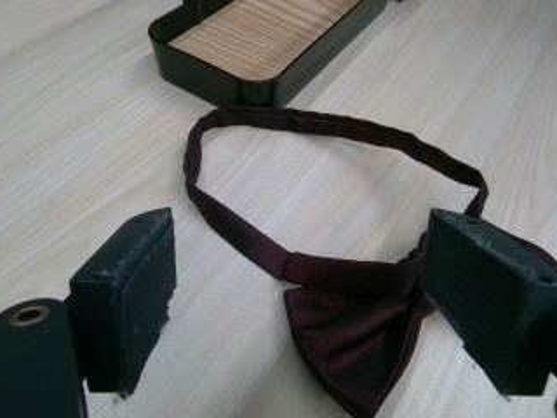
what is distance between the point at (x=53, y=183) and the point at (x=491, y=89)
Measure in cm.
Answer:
It's about 29.0 cm.
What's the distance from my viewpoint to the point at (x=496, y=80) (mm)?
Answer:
It's about 275 mm away.
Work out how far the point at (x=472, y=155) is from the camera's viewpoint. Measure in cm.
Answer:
Maybe 23.0 cm.
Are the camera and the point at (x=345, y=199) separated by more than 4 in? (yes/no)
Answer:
Yes
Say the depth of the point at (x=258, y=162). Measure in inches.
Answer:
The camera is 8.6 in from the point at (x=258, y=162).
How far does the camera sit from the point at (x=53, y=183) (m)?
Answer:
The depth is 0.200 m.
